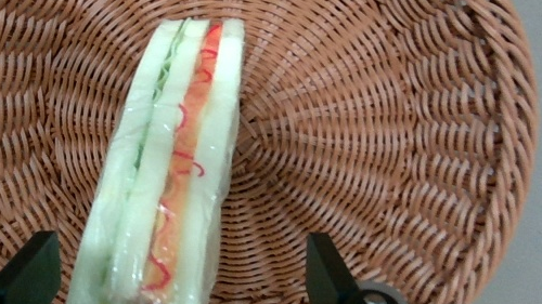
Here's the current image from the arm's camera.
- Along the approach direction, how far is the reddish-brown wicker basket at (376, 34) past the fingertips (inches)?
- about 3.2 in
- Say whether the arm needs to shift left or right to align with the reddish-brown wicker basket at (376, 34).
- right
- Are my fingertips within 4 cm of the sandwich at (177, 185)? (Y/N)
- Y
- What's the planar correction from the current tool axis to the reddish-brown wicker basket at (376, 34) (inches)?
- 4.0 in right, 3.1 in up
